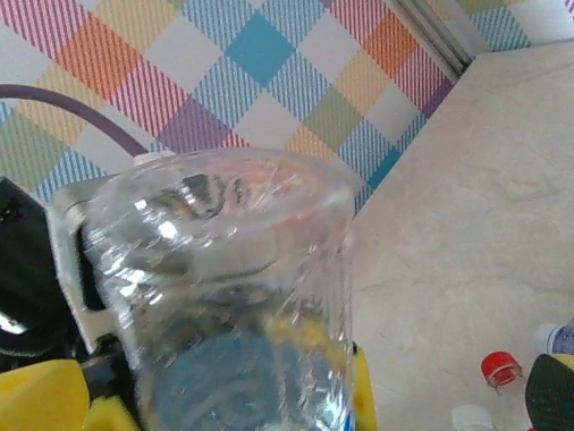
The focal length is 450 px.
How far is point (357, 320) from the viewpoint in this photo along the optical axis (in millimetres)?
614

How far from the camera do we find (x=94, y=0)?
2.064ft

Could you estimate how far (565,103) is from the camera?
554mm

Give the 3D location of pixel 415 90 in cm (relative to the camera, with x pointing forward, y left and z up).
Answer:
(83.9, -24.6, 23.9)

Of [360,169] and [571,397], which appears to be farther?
[360,169]

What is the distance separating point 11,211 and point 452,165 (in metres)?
0.586

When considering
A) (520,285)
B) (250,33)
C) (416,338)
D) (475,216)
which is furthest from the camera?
(250,33)

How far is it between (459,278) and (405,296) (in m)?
0.078

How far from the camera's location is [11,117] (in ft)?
2.066

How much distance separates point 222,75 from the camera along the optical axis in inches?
28.05

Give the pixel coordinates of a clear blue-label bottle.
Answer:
(237, 313)

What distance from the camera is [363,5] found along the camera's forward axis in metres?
0.765

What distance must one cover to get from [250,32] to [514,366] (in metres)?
0.598

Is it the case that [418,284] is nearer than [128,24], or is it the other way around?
[418,284]

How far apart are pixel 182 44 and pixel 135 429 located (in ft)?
2.112

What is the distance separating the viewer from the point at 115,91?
2.183 feet

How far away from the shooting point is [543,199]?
0.493 metres

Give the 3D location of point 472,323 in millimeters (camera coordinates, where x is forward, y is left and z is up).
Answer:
(470, -199, -116)
